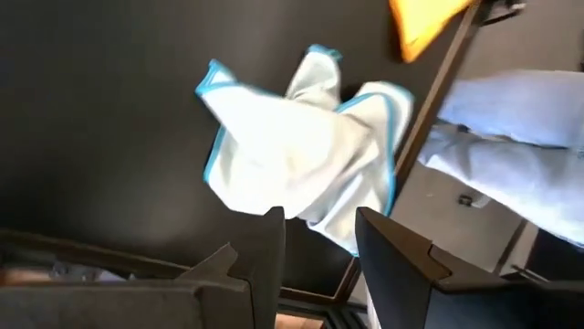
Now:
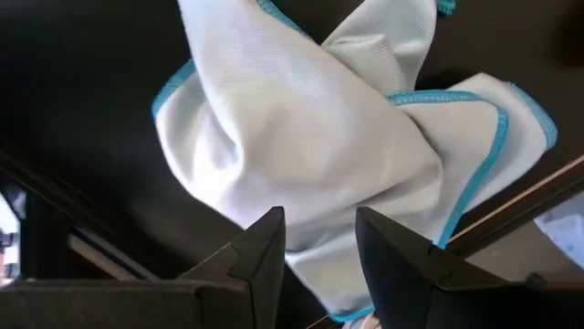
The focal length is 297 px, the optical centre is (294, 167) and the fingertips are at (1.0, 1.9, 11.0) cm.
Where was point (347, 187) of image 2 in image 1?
[337, 162]
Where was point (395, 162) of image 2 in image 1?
[351, 140]
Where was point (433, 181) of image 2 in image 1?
[371, 142]
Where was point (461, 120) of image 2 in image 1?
[368, 107]
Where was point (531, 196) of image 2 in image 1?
[417, 131]
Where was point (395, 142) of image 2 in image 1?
[347, 131]
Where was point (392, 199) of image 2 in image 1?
[357, 160]
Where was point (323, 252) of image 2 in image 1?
[335, 213]
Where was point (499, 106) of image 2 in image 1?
[382, 93]
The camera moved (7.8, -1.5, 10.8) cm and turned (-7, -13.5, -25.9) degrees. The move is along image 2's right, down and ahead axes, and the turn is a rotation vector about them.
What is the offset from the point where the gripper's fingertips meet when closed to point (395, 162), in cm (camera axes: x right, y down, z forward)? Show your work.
In image 1: (351, 140)
Lens distortion: small
Without the rotation = (351, 140) rotated by (7, 13.5, 25.9) degrees = (443, 147)
Parallax in x = 443 - 395 = 48 px
Pixels from centre = 443 - 294 = 149 px
Depth = (focal length * move right - pixels from centre * move ahead) / parallax = (297 * 7.8 - 149 * 10.8) / 48 = (2316.6 - 1609.2) / 48 = 707.4 / 48 = 14.7 cm
Right of the camera = (x - centre x) * depth / focal length = (395 - 294) * 14.7 / 297 = 5.0 cm
Down from the camera = (y - centre y) * depth / focal length = (162 - 167) * 14.7 / 297 = -0.2 cm
From the fingertips = (right, down, depth) - fingertips = (5.0, -0.2, 14.7) - (1.0, 1.9, 11.0) = (4.0, -2.1, 3.7) cm
Would closing now pinch that exact spot? no
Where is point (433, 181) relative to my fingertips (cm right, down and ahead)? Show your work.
In image 1: (371, 142)
Lens distortion: small
Without the rotation = (371, 142) rotated by (7, 13.5, 25.9) degrees = (463, 159)
Parallax in x = 463 - 433 = 30 px
Pixels from centre = 463 - 294 = 169 px
Depth = (focal length * move right - pixels from centre * move ahead) / parallax = (297 * 7.8 - 169 * 10.8) / 30 = (2316.6 - 1825.2) / 30 = 491.4 / 30 = 16.4 cm
Right of the camera = (x - centre x) * depth / focal length = (433 - 294) * 16.4 / 297 = 7.7 cm
Down from the camera = (y - centre y) * depth / focal length = (181 - 167) * 16.4 / 297 = 0.8 cm
From the fingertips = (right, down, depth) - fingertips = (7.7, 0.8, 16.4) - (1.0, 1.9, 11.0) = (6.7, -1.1, 5.4) cm
Would closing now pinch that exact spot? no
